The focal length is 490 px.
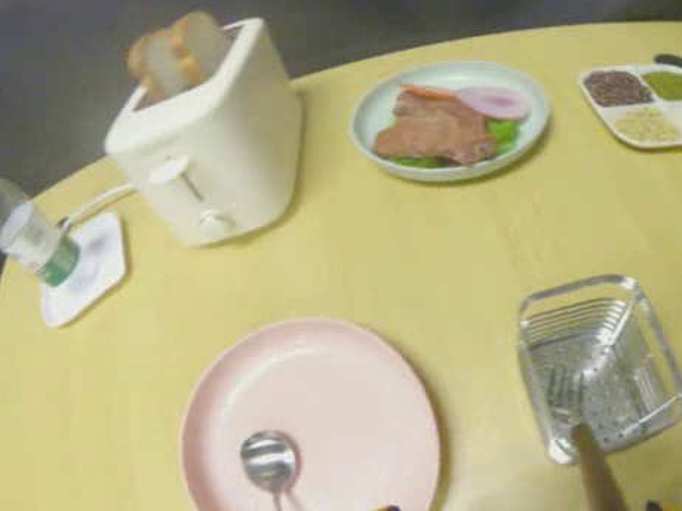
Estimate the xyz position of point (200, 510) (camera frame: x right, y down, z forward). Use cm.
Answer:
(-12.2, 19.8, 30.3)

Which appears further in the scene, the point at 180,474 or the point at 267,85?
the point at 267,85

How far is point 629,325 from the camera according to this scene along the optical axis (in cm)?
26.1

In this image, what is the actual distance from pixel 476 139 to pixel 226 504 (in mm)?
408

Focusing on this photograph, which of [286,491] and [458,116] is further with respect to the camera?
[458,116]

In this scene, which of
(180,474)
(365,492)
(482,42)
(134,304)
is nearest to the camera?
(365,492)

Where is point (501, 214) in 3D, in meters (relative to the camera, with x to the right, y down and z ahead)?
(0.143, -0.045, 0.423)

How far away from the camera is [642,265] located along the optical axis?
34.8cm

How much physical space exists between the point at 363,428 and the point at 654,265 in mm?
283

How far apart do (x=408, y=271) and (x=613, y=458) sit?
238 millimetres

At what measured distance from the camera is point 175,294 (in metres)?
0.472

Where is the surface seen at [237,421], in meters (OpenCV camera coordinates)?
(-0.091, 0.142, 0.363)

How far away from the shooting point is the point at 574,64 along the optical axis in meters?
0.552

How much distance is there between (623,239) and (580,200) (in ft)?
0.205

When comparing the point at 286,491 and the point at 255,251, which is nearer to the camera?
the point at 286,491

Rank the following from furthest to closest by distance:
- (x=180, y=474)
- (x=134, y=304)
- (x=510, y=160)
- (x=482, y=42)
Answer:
1. (x=482, y=42)
2. (x=134, y=304)
3. (x=510, y=160)
4. (x=180, y=474)

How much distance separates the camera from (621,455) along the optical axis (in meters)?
0.264

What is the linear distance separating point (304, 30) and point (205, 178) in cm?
40.6

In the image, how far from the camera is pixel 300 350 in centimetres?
38.2

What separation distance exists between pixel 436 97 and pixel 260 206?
232 millimetres

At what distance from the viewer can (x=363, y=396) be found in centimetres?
34.6

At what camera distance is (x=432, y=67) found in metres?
0.547

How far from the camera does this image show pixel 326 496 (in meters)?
0.310
